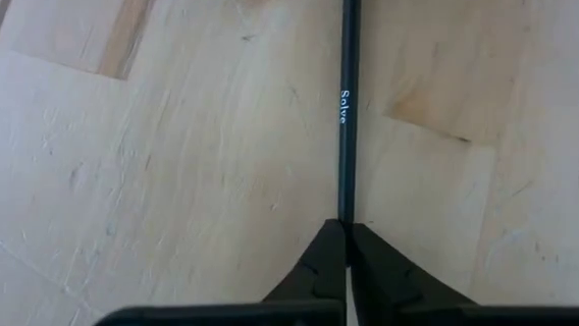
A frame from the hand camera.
- Current distance from fingertips to the slim black brush at column 346, row 105?
- 48 mm
